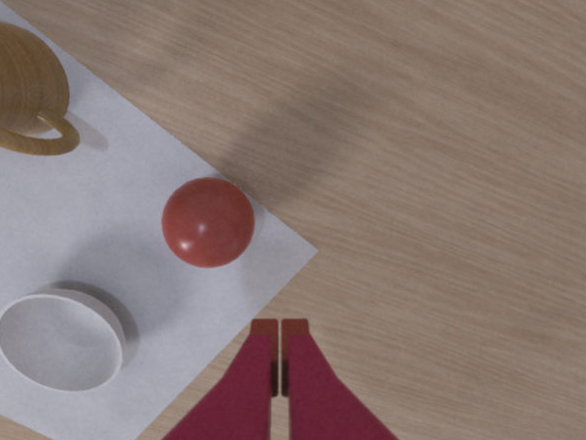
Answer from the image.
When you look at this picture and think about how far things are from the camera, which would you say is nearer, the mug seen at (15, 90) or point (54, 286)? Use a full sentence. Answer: Between the mug seen at (15, 90) and point (54, 286), the one that comes first in depth is the mug seen at (15, 90).
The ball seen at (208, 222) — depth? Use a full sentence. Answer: The ball seen at (208, 222) sits 19.6cm from the camera.
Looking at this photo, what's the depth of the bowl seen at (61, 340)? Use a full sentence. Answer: From where the picture was taken, the bowl seen at (61, 340) is about 29.7cm away.
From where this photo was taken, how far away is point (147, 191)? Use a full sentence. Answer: Looking through the camera, point (147, 191) is about 25.3cm away.
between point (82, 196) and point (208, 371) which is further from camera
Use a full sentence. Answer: Comparing how far point (82, 196) and point (208, 371) are from the camera, the farther is point (208, 371).
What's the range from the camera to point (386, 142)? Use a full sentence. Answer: Seen from the camera, point (386, 142) lies at a depth of 24.5cm.
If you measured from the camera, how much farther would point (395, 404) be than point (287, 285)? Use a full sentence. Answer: Compared with point (287, 285), point (395, 404) is farther from the lens by 5.6cm.
